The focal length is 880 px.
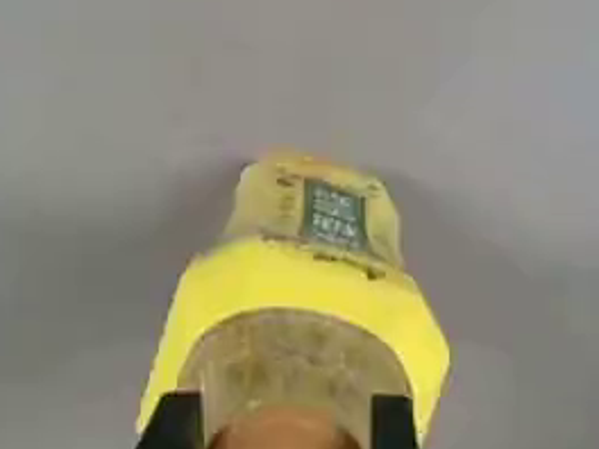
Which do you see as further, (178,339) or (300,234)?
(300,234)

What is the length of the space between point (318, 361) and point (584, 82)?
255mm

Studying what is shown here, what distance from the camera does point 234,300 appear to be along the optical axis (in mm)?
184

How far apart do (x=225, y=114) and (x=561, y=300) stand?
0.17 m

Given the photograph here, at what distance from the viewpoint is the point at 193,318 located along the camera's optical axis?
0.18 meters

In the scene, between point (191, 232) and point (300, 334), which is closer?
point (300, 334)

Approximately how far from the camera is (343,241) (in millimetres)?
217

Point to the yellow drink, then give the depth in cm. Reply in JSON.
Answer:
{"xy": [298, 316], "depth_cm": 18.1}

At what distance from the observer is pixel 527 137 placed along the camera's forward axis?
378 millimetres

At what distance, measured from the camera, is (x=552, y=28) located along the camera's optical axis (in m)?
0.37

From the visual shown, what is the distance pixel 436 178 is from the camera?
0.38 meters

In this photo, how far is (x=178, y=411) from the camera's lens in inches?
5.78

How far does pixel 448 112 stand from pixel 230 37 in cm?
9.9

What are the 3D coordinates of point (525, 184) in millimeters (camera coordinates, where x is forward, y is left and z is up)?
(379, -98, 17)

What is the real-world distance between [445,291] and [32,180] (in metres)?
0.18

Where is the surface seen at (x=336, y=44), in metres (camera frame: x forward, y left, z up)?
(0.375, -0.016, 0.078)

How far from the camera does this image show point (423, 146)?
1.241 ft
